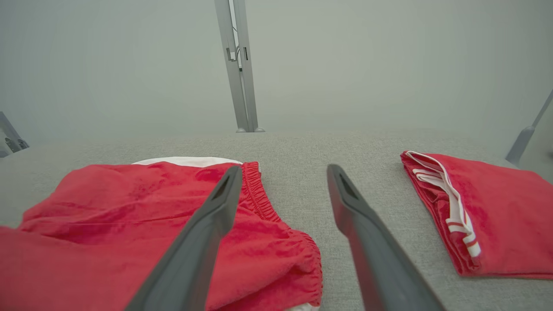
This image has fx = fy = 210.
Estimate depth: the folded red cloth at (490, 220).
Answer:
Approximately 0.200 m
